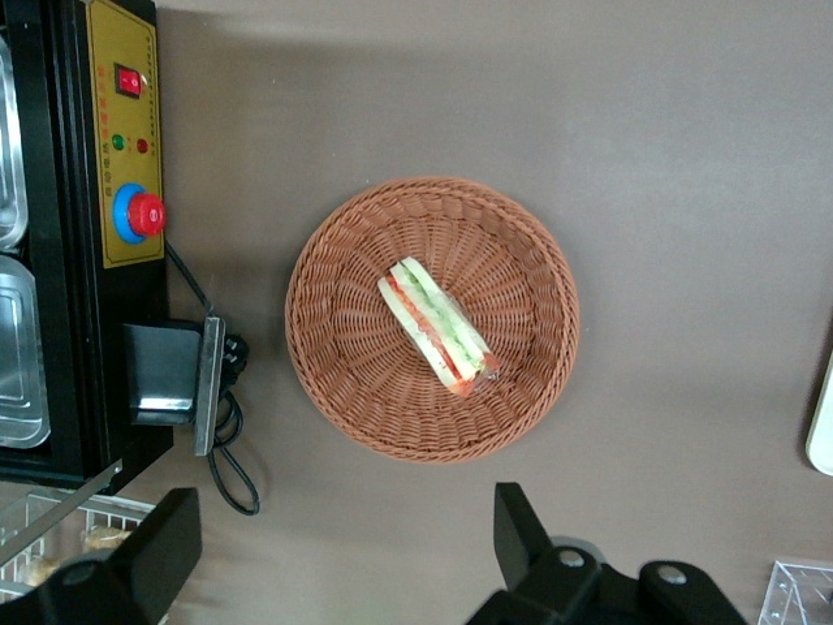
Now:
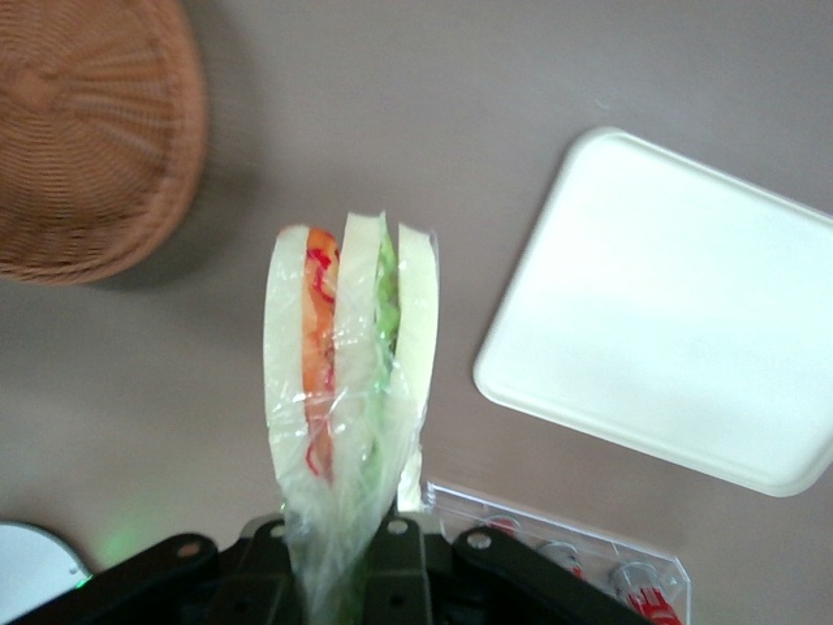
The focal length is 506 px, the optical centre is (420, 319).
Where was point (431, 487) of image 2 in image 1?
[781, 565]
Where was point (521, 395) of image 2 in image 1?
out of view
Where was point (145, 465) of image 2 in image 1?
hidden
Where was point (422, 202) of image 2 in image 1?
[732, 323]
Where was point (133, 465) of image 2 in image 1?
hidden
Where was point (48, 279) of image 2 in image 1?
[464, 455]
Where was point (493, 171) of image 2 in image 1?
[791, 285]
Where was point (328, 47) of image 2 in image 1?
[640, 230]
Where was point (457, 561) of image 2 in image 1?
on the gripper
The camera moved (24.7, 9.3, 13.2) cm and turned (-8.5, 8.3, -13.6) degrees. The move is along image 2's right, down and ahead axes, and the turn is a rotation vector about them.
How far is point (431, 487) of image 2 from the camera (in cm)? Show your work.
Match in image 1: (781, 565)
Lens distortion: small
Corrected for the turn = (781, 565) rotated by (8.5, -8.3, 13.6) degrees = (614, 522)
Parallax in x = 614 - 431 = 183 px
Pixels from centre = 614 - 420 = 194 px
Depth = (focal length * move right - pixels from centre * move ahead) / parallax = (506 * 24.7 - 194 * 13.2) / 183 = (12498.2 - 2560.8) / 183 = 9937.4 / 183 = 54.3 cm
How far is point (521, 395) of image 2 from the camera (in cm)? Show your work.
Match in image 1: out of view, so can't triangulate
Estimated depth: about 50.2 cm
